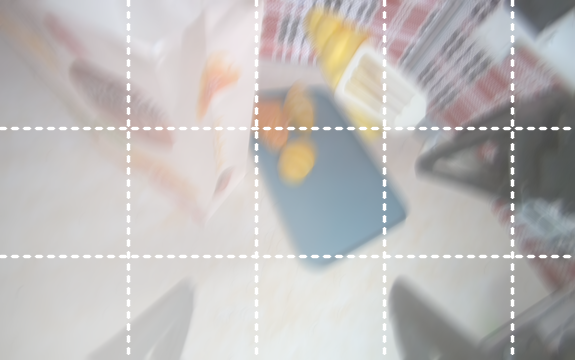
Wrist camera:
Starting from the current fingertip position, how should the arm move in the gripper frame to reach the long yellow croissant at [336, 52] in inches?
Right: 1.9 inches, up: 4.0 inches, forward: 6.8 inches.
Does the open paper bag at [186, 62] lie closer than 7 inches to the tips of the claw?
Yes.
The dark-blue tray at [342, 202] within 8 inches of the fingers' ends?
No.
